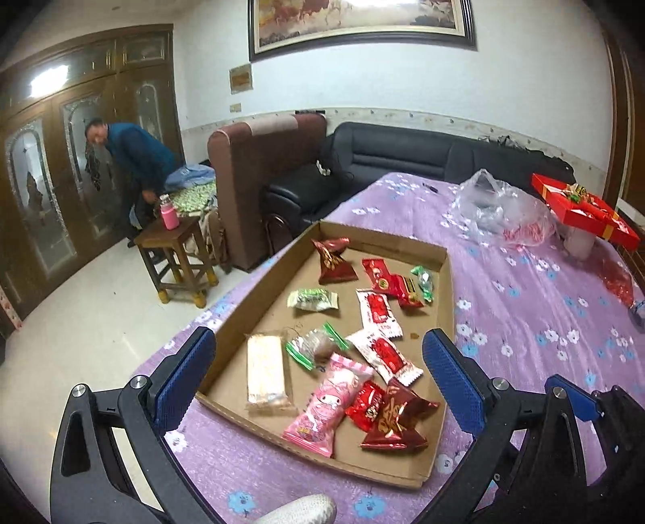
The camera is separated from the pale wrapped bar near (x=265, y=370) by 208 mm.
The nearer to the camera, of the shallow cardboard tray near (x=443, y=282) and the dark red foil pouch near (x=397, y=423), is the dark red foil pouch.
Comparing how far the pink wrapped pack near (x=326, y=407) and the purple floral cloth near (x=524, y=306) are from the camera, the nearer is the pink wrapped pack.
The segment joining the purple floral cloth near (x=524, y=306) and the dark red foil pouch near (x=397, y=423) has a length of 275 mm.
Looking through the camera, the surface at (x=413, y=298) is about 273 mm away.
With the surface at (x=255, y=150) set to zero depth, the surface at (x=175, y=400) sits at -1190 mm.
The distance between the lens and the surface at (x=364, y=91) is 1514 mm.
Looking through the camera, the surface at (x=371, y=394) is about 179 mm away.
